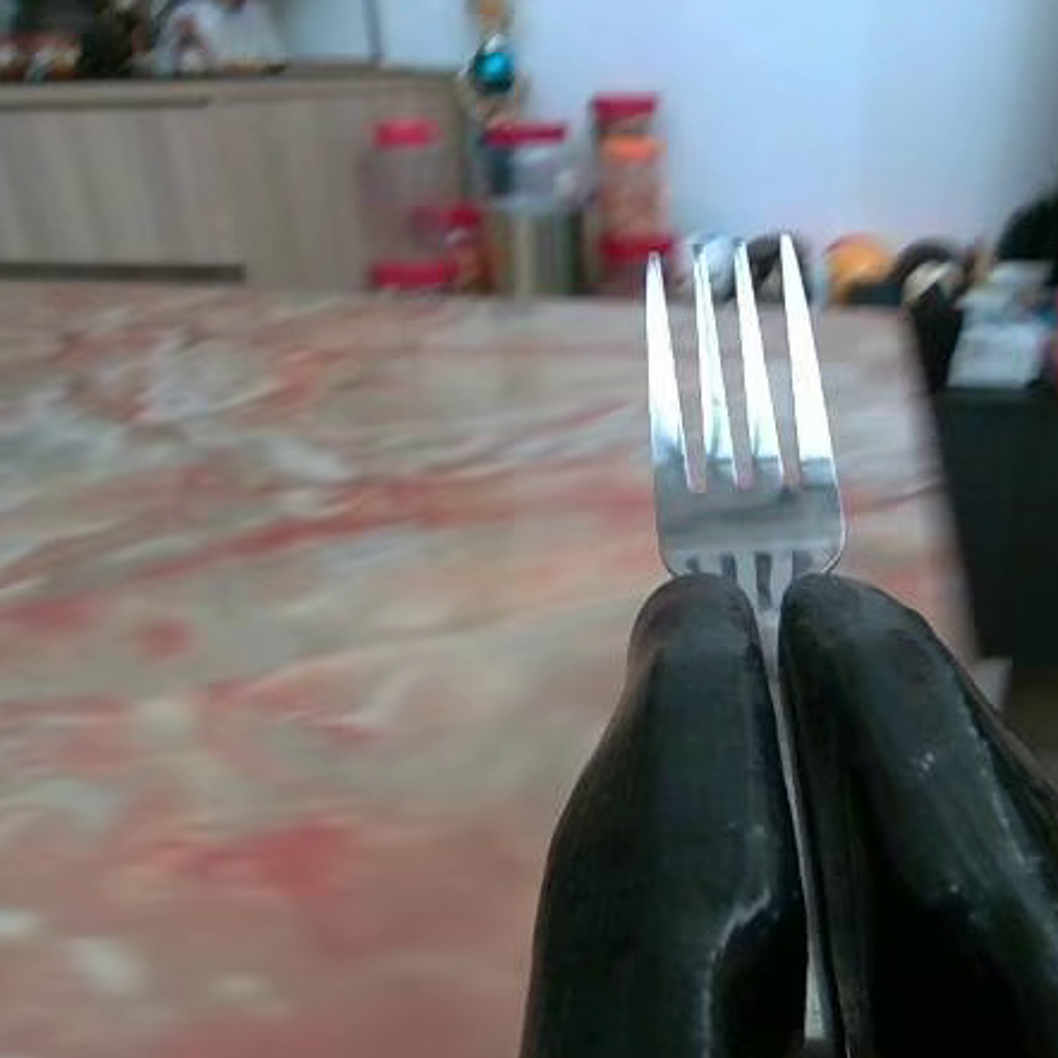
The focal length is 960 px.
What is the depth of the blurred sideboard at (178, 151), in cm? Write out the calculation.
True size ≈ 18.5 cm
Endpoints: (178, 80), (178, 271)
Apparent size = 271 - 80 = 191 px
Depth = focal length × true size / apparent size = 960 × 18.5 / 191 = 93.0 cm
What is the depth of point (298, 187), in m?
1.04
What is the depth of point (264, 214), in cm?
99.1
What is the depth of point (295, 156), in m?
1.03
